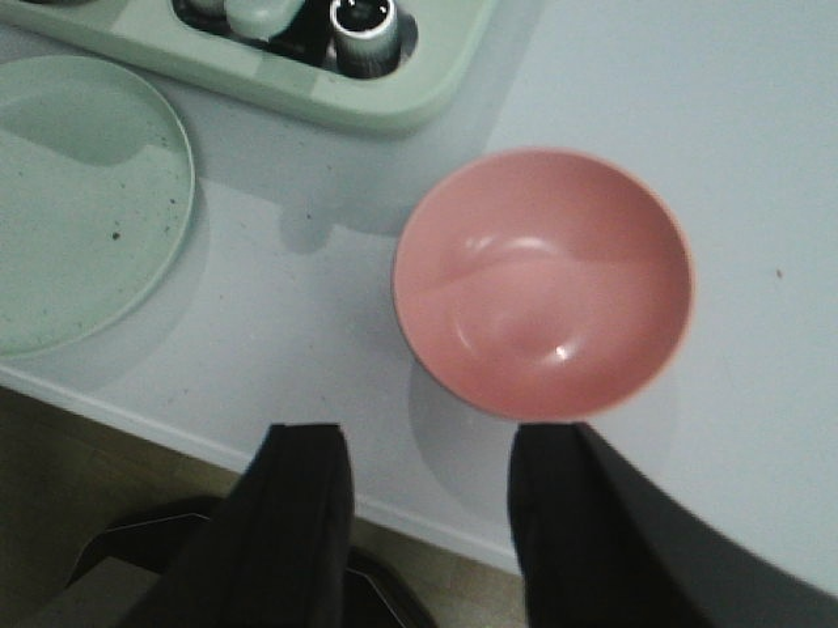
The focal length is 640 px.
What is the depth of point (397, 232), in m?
0.366
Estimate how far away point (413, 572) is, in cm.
103.9
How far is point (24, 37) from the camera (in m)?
0.416
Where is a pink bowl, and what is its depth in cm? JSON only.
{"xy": [542, 275], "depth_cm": 34.4}
